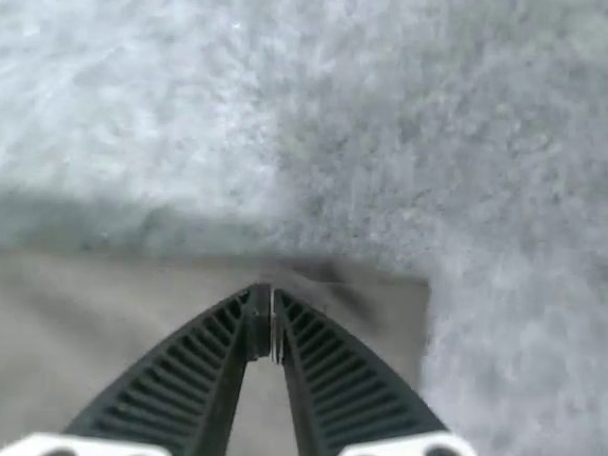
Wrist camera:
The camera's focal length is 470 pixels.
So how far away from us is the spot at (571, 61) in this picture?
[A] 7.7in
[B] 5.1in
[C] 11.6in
B
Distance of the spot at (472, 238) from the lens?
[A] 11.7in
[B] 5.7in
B
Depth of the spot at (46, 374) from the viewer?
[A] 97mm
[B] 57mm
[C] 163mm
C
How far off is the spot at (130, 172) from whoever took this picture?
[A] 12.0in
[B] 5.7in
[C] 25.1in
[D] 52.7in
B
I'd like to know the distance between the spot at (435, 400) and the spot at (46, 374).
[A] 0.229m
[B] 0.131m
B
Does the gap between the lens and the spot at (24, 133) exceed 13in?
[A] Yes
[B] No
B
